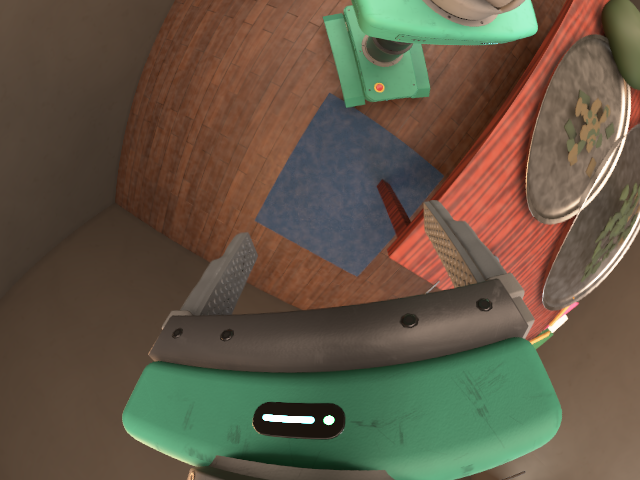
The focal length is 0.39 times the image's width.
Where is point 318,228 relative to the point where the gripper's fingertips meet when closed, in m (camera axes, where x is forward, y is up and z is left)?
(1.479, 0.070, 0.019)

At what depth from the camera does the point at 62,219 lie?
1.027 metres

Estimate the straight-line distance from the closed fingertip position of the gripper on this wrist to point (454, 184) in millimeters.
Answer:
684

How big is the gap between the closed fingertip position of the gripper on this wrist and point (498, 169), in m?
0.772

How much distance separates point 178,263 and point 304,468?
1978 millimetres

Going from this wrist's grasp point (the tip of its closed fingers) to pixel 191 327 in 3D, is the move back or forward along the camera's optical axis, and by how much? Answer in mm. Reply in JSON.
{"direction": "back", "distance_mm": 82}

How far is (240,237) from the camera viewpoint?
152 mm

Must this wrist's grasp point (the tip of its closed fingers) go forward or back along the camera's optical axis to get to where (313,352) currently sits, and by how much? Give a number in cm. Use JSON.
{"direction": "back", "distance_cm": 9.7}

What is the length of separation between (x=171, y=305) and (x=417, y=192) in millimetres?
1756

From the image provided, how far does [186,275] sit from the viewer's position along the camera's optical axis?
1649 millimetres

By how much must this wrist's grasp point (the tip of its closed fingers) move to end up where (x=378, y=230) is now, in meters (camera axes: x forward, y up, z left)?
(1.454, 0.057, -0.377)

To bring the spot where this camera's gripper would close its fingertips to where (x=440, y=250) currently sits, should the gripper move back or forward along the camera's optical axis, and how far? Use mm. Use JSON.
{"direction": "back", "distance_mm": 35}

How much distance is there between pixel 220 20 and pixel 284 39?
437 millimetres

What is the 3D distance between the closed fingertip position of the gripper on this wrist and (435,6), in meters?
0.433

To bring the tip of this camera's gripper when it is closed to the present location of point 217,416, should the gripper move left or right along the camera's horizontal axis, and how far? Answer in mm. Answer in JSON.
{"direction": "left", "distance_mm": 32}

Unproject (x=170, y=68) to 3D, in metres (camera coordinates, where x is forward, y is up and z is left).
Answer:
(1.109, 1.096, 0.956)

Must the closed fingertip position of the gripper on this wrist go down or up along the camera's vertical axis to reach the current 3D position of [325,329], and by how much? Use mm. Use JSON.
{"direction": "down", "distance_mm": 29}

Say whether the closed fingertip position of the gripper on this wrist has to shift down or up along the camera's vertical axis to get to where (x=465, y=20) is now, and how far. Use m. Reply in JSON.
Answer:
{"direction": "up", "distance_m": 0.368}

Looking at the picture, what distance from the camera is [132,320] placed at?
1.149 meters

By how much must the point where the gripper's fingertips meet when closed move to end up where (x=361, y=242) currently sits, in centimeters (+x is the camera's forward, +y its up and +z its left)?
(151.1, -2.3, -27.2)
